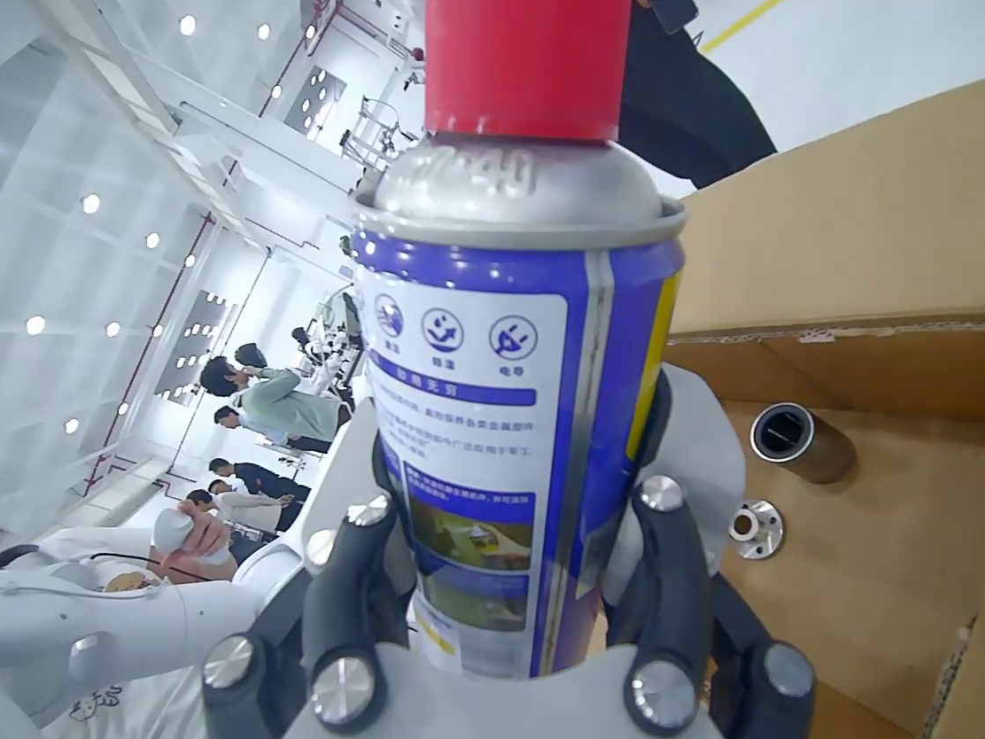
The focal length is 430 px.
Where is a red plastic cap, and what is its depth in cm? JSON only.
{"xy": [526, 32], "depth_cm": 5.9}
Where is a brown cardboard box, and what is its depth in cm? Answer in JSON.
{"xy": [873, 276], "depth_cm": 22.2}
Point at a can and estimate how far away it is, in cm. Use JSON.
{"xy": [519, 272], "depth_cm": 6.1}
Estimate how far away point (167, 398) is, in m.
5.737
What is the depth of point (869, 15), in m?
1.265
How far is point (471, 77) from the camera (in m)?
0.063
